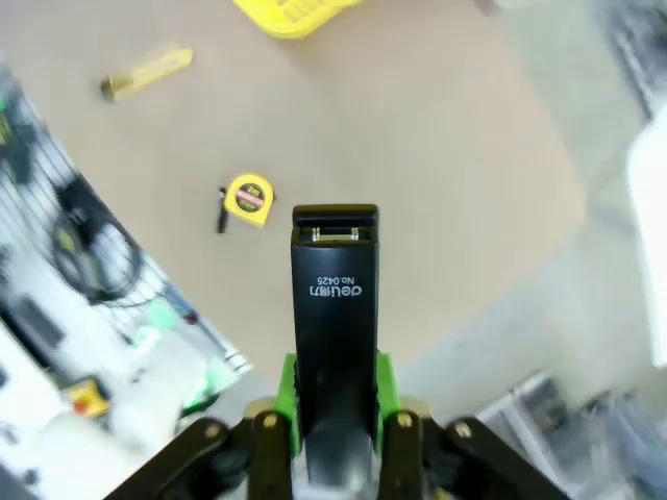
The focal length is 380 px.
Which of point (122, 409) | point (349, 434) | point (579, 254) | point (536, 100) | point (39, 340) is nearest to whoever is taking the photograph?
point (349, 434)

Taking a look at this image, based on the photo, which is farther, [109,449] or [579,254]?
[579,254]

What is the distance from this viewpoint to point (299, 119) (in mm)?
467

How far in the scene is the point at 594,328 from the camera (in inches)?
68.25

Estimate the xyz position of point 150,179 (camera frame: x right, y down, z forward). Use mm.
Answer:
(-257, -110, 481)

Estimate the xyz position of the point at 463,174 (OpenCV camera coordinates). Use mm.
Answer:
(182, -118, 501)

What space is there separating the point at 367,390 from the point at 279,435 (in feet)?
0.116

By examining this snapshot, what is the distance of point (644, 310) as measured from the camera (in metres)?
1.731

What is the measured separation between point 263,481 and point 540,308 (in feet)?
6.244

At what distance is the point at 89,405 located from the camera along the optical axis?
696mm

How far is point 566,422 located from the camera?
1.950m

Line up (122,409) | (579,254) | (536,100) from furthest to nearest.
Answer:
(579,254)
(122,409)
(536,100)

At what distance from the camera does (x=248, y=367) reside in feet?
2.512

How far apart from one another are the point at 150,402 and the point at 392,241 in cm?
45.4

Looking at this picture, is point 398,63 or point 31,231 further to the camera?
point 31,231

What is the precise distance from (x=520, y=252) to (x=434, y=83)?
0.290 m

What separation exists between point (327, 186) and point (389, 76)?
0.170 metres

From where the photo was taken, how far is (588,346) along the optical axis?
1.771m

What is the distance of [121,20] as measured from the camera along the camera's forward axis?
40.0cm

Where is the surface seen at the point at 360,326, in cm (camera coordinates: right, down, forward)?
(0.8, 2.0, 11.2)

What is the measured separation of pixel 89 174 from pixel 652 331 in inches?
112.12

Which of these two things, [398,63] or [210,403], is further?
[210,403]

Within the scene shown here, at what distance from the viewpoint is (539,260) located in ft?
1.817
